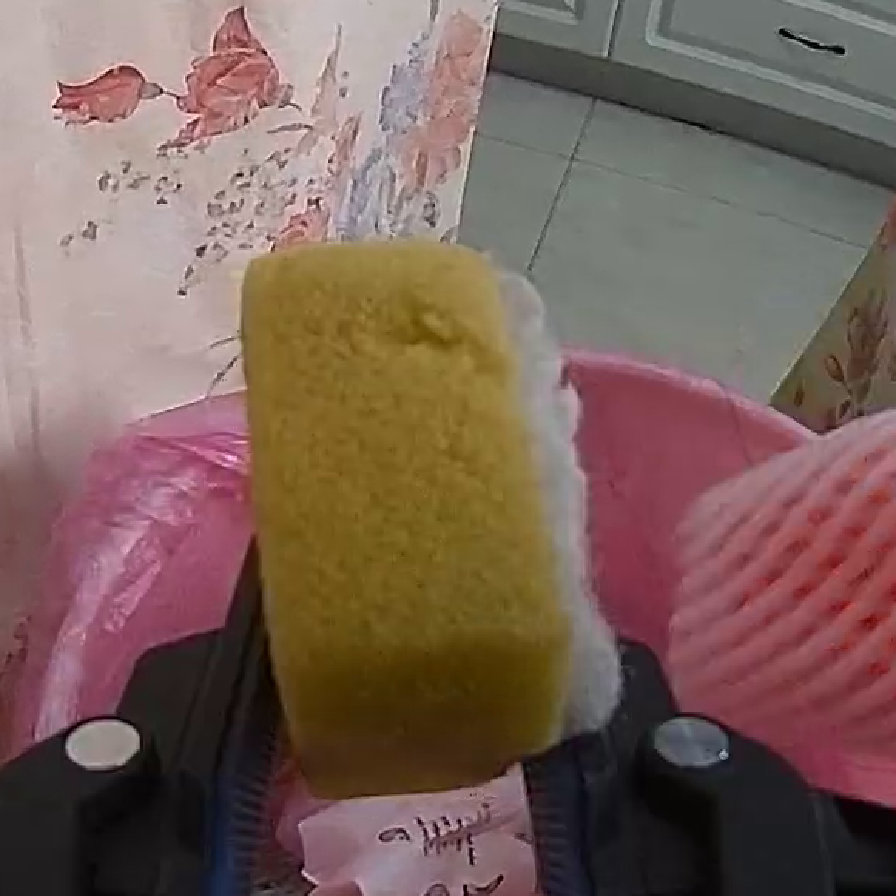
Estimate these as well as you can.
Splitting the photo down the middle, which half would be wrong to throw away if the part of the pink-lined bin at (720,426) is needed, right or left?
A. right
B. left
A.
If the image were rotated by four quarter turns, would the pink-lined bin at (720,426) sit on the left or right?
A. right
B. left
A.
